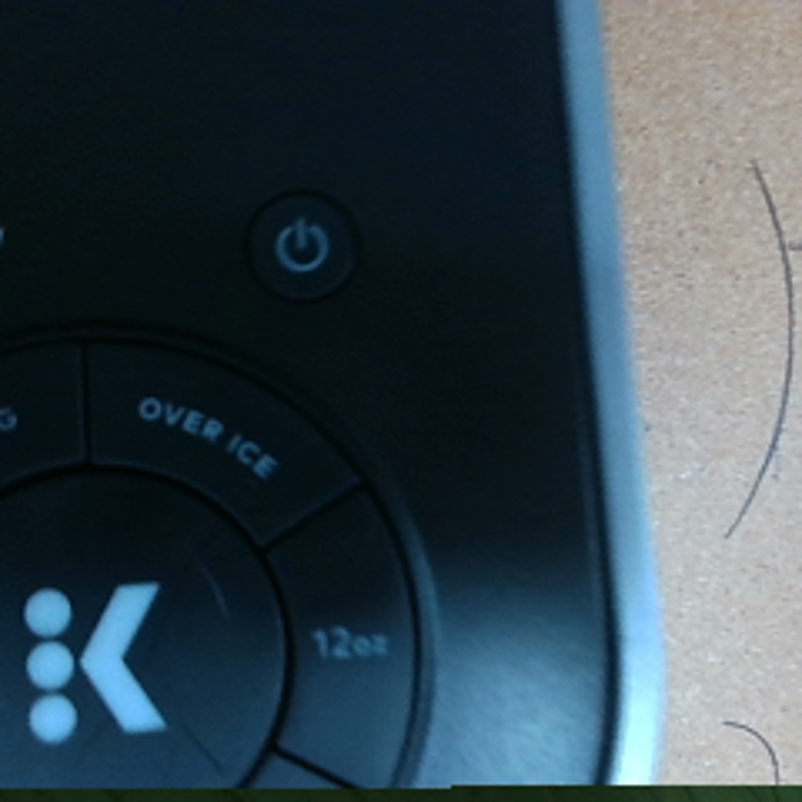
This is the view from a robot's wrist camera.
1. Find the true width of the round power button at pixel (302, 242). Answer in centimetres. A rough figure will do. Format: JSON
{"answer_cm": 1}
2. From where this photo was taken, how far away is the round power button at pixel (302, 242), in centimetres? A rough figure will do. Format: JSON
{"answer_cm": 11}
